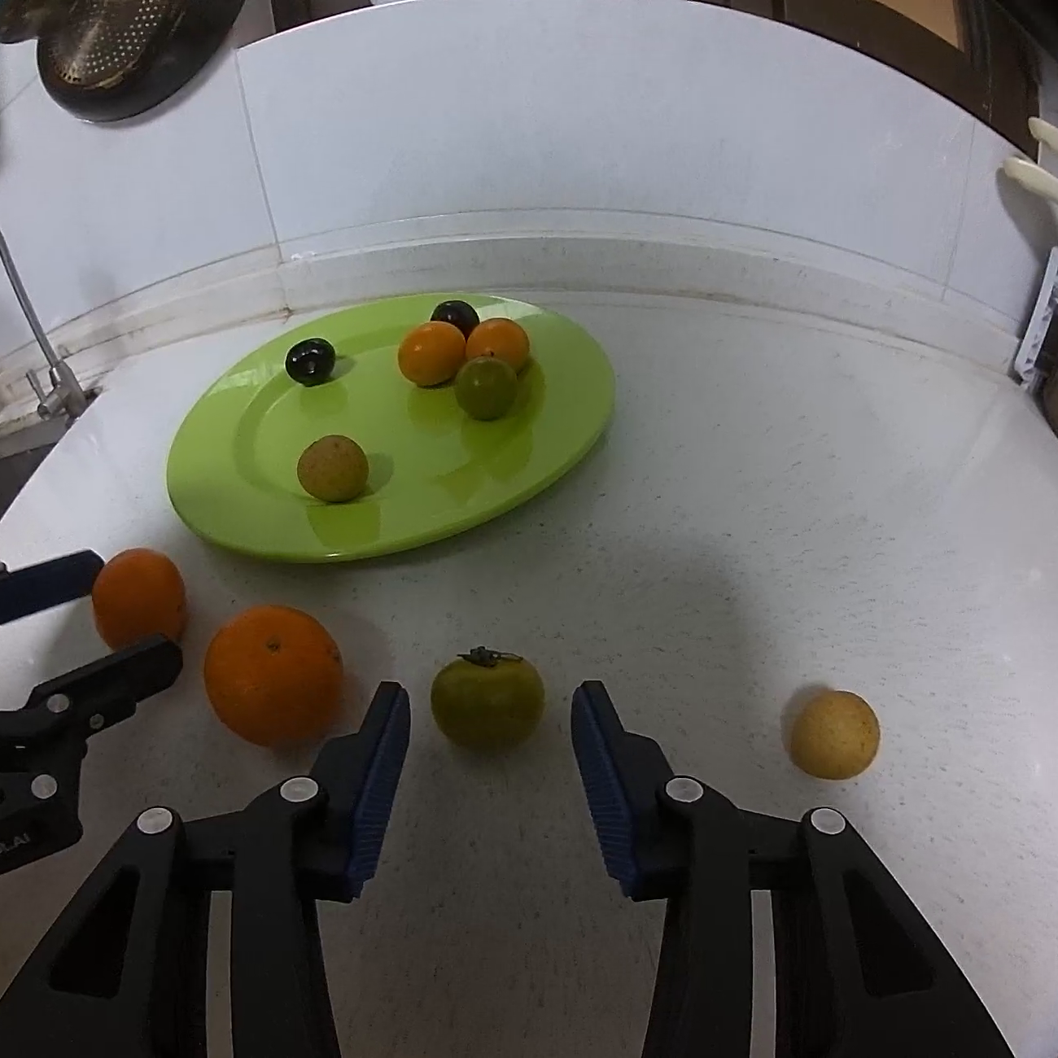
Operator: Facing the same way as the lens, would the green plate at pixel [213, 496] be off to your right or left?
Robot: left
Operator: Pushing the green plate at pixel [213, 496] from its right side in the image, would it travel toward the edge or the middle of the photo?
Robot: the edge
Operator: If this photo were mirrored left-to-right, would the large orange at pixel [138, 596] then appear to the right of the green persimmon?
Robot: yes
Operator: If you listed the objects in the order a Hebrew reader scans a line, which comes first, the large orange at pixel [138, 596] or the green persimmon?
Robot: the green persimmon
